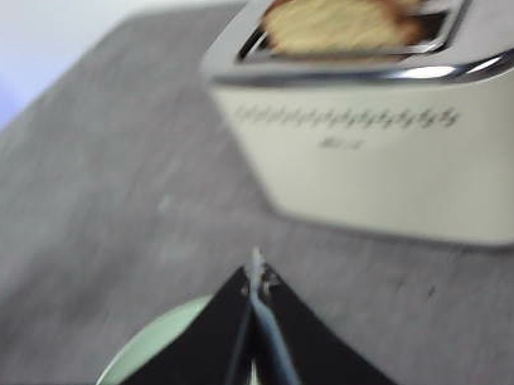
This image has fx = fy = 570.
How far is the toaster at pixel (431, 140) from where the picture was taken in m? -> About 0.37 meters.
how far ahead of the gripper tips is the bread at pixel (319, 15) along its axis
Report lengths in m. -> Something like 0.28 meters.
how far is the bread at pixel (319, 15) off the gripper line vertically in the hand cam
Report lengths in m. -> You need 0.03 meters up.
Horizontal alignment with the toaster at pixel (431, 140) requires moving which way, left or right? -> I'm going with right.
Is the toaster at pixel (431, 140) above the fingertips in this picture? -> Yes.
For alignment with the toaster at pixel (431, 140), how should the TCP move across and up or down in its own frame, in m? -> Go 0.11 meters right and 0.04 meters down.
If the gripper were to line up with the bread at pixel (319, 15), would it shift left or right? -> Right, I think.
